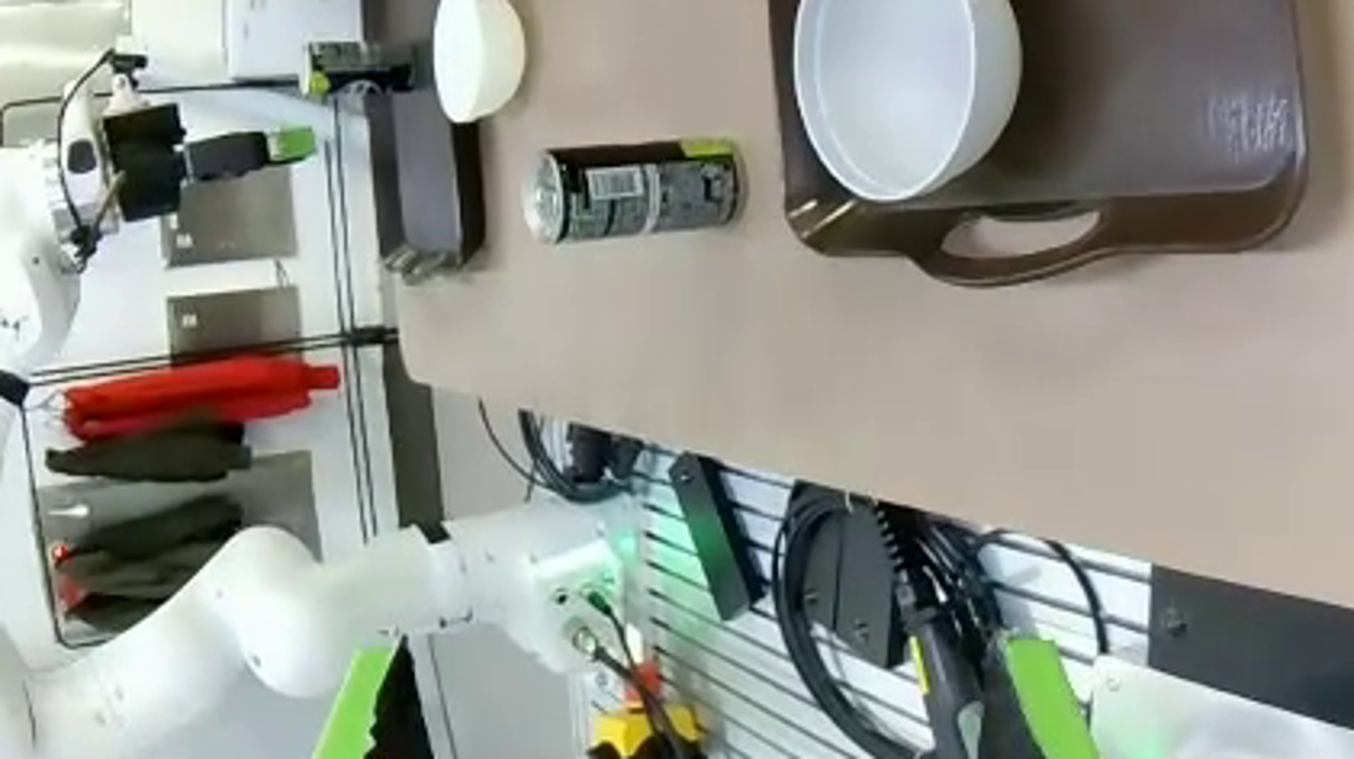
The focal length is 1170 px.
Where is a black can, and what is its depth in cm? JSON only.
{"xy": [648, 188], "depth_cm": 61.5}
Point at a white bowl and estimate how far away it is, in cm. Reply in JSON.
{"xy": [905, 27], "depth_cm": 48.3}
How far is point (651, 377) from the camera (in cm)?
77.7
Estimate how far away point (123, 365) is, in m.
4.141
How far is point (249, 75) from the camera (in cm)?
409.1
